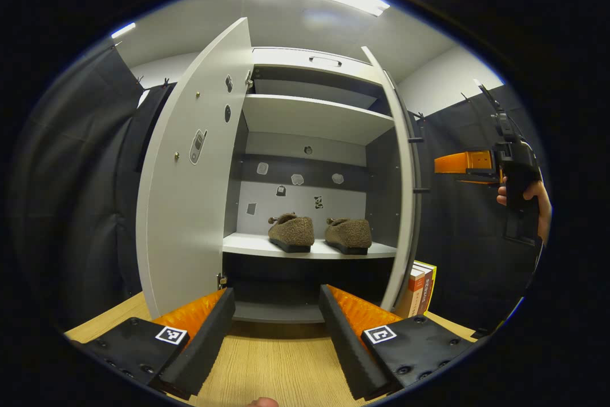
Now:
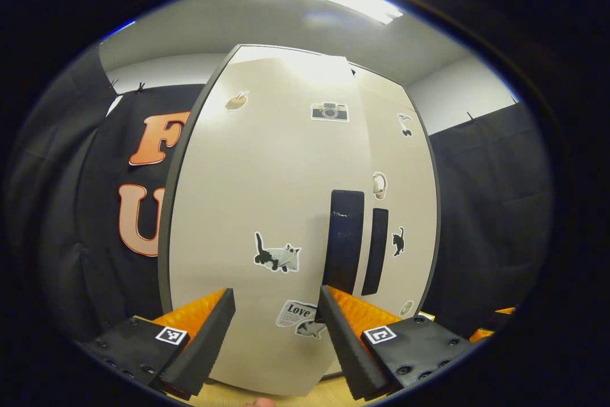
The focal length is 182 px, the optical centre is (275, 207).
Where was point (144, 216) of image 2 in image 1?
hidden
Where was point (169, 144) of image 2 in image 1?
hidden
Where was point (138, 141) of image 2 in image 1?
hidden
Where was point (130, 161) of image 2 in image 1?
hidden
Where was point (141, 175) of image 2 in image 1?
hidden
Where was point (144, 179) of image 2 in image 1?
hidden
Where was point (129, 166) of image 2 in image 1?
hidden
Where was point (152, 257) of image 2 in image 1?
hidden
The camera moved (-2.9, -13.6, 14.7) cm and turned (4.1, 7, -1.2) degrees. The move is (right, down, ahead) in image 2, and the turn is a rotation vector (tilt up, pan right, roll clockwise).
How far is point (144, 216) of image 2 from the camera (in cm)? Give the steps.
Match in image 1: hidden, so can't triangulate
Depth by eye ~ 62.3 cm
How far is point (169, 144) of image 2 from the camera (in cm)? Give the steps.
Match in image 1: hidden, so can't triangulate
Depth by eye ~ 64.5 cm
